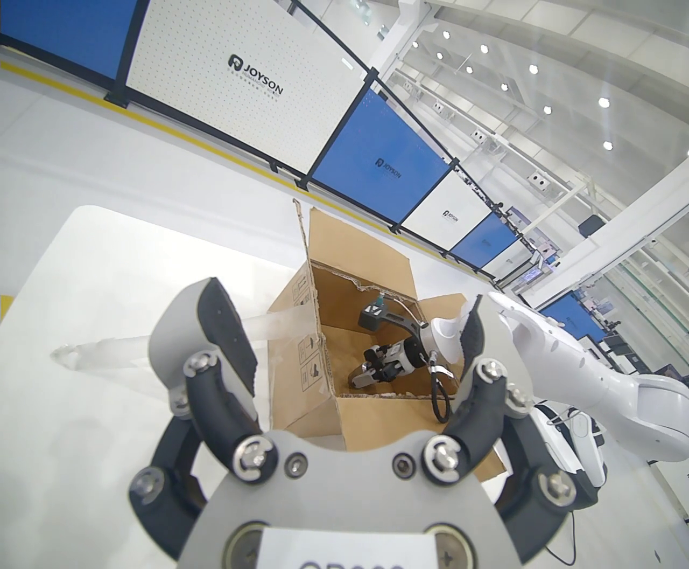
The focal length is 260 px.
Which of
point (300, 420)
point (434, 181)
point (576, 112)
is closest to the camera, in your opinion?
point (300, 420)

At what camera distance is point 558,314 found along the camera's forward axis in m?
5.25

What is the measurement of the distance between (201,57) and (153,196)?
3.585ft

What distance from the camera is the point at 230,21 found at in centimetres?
152.3

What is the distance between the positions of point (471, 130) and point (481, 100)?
76.8 centimetres

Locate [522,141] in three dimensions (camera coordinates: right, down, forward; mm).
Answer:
(3789, -3158, 5432)

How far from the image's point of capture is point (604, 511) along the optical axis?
6.800 ft

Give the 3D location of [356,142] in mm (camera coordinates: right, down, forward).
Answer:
(69, -1359, 2422)

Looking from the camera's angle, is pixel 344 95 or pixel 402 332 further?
pixel 344 95

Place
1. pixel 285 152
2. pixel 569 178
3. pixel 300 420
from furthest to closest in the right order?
pixel 569 178
pixel 285 152
pixel 300 420

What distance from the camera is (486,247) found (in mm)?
4339

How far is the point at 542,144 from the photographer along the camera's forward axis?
520.6 cm

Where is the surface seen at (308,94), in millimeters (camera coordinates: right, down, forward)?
(-330, -1516, 1992)

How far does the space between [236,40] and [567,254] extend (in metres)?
6.44

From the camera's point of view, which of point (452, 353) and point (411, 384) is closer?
point (452, 353)

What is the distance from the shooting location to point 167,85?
168.2 centimetres

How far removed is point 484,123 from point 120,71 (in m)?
6.33

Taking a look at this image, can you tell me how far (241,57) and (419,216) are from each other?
2496 millimetres

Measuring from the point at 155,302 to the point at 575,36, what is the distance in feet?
20.23

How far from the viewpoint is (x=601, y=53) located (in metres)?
3.29

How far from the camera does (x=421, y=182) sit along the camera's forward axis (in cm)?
300.4

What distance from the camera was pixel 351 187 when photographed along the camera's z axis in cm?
279.8

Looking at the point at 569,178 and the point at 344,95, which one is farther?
the point at 569,178
